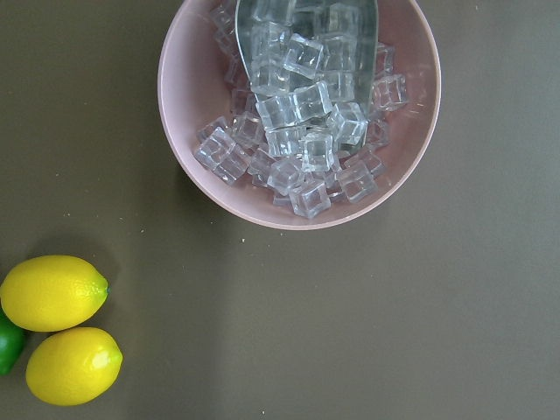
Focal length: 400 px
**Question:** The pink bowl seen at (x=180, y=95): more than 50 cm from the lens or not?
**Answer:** no

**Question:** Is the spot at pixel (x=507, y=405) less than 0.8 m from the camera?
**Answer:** yes

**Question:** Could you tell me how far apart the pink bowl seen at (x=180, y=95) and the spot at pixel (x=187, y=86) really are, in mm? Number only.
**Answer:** 13

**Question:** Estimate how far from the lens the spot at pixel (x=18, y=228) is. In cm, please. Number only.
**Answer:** 39.0

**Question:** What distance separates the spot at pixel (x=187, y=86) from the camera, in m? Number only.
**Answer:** 0.315

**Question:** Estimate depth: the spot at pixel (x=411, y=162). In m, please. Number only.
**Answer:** 0.288

